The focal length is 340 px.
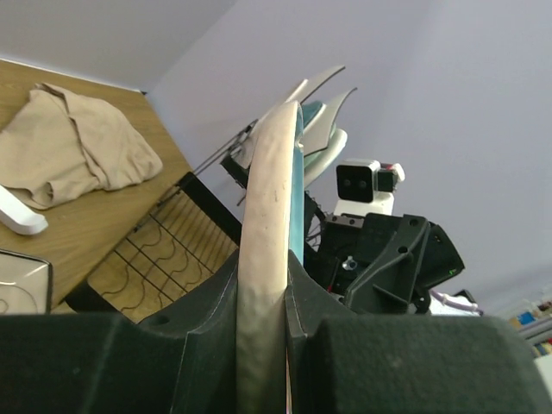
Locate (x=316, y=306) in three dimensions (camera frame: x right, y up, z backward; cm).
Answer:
(0.9, -2.3, -8.3)

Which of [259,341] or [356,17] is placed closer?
[259,341]

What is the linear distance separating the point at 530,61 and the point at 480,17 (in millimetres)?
140

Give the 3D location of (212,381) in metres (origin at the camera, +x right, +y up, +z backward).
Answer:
(-0.015, -0.038, -0.076)

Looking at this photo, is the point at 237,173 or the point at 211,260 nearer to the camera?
the point at 237,173

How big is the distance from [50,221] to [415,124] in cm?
75.9

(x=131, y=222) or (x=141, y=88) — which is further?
(x=141, y=88)

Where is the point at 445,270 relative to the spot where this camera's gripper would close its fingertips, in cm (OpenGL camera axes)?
(18.7, -4.5, -21.3)

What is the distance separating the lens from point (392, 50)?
0.777 metres

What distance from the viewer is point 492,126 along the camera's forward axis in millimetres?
752

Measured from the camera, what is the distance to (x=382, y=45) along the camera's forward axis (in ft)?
2.562

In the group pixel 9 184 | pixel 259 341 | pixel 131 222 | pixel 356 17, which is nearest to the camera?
pixel 259 341

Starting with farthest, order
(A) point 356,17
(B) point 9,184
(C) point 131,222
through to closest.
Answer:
(A) point 356,17 → (C) point 131,222 → (B) point 9,184

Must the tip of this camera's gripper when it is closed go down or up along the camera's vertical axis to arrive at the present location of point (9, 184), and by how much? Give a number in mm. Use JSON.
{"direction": "up", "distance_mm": 57}

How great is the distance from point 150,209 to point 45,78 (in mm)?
339

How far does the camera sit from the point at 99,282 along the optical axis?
0.487 meters

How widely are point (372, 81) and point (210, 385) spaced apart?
33.13 inches

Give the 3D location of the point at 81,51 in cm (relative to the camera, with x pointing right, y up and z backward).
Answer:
(-41.1, 33.4, -69.7)

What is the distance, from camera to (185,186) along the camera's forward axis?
76.4cm

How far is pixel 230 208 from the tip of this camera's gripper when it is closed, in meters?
0.821

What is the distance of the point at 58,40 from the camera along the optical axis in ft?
2.110

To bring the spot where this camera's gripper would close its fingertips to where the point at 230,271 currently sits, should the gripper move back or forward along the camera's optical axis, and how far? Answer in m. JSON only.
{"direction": "back", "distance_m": 0.036}

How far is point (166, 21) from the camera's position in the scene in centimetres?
76.7

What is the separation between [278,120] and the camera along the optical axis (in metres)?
0.127

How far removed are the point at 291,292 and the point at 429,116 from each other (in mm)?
807

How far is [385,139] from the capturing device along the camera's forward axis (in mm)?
819

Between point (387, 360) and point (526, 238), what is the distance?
0.940m
